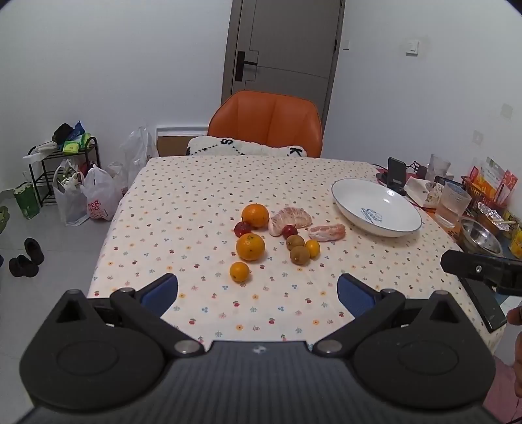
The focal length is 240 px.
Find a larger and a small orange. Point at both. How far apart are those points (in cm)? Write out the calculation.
Larger: pixel (289, 219), depth ≈ 40.9 cm
Small orange: pixel (239, 271), depth ≈ 29.3 cm
Difference in the image plane ≈ 9.8 cm
Depth difference = 40.9 - 29.3 = 11.6 cm
Straight-line distance = sqrt(difference in the image plane^2 + depth difference^2) = sqrt(9.8^2 + 11.6^2) = 15.2 cm
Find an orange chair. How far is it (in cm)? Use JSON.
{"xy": [266, 122], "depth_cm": 98.1}
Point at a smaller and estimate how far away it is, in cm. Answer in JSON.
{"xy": [327, 232], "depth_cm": 38.0}
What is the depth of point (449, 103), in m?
0.768
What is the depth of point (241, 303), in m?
0.274
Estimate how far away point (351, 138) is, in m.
1.591
